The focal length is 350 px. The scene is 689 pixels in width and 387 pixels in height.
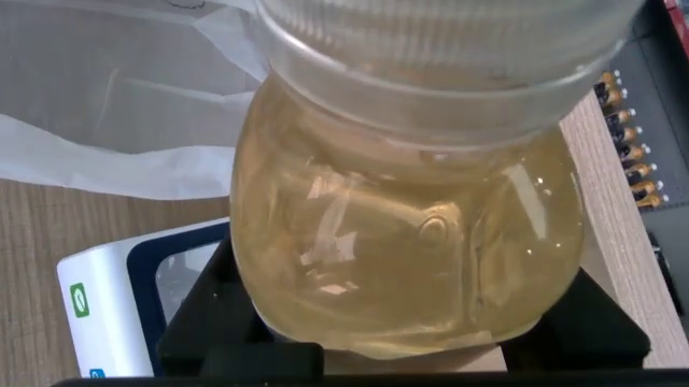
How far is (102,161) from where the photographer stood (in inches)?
5.85

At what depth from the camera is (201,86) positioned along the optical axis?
29.8 centimetres

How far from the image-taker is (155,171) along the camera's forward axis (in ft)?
0.54

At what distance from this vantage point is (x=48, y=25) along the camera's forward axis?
0.23 m

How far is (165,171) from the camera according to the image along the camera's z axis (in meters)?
0.17

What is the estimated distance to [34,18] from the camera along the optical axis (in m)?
0.23

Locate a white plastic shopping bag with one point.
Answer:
(118, 97)

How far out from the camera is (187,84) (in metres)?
0.29
